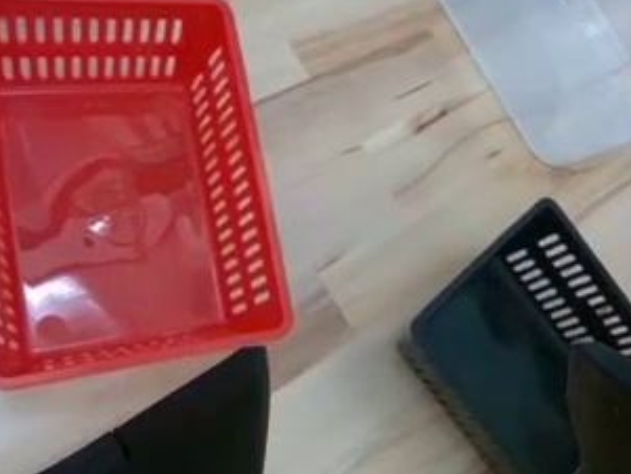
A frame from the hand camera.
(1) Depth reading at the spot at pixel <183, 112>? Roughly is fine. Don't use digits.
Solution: Thirty-four centimetres.
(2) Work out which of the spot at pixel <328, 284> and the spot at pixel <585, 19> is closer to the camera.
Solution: The spot at pixel <328, 284>.
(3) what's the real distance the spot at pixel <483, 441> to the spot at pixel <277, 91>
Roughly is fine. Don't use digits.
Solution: Twenty-one centimetres.
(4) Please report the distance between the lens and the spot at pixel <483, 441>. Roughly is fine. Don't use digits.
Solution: Thirty-three centimetres.
